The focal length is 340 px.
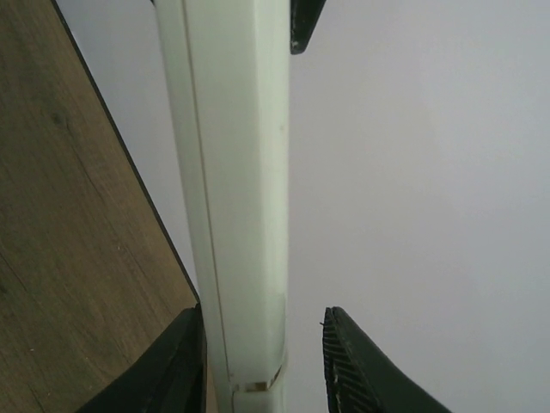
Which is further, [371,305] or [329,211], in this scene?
[371,305]

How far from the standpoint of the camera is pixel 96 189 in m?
0.379

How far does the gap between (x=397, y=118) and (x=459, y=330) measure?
349 mm

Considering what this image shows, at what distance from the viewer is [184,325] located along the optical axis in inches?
3.24

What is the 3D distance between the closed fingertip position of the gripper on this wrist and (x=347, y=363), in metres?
0.031

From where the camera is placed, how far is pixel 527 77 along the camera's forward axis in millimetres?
423

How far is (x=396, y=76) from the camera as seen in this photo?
43.5cm

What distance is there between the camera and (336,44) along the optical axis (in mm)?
433

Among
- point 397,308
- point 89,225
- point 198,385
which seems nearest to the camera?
point 198,385

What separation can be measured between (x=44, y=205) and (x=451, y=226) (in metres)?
0.501

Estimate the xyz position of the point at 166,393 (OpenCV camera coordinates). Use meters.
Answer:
(-0.019, 0.034, 0.060)

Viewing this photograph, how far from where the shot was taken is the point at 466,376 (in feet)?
1.800

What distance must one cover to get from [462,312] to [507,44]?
382 millimetres

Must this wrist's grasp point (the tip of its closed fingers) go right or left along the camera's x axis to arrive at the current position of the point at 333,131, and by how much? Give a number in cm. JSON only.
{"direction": "right", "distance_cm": 8.1}

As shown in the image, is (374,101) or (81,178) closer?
(81,178)

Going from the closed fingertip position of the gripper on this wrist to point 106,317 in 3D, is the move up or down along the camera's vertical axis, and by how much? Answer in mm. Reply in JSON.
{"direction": "down", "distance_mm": 75}

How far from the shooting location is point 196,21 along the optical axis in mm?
46

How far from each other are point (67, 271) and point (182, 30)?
32.5 cm

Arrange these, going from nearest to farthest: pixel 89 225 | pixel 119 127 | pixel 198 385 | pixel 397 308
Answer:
pixel 198 385
pixel 89 225
pixel 119 127
pixel 397 308

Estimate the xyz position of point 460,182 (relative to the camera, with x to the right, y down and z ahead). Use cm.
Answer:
(26.0, -3.3, 46.4)

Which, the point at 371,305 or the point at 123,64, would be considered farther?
the point at 371,305

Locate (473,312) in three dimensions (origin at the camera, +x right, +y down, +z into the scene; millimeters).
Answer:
(311, 165, 515)

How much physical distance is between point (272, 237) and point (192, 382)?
0.142 feet

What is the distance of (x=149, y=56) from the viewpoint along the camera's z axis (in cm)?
46.2

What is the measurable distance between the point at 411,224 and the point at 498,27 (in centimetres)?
27.1

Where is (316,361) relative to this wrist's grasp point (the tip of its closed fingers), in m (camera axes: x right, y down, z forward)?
(0.073, 0.232, 0.477)

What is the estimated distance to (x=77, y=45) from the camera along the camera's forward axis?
1.530ft
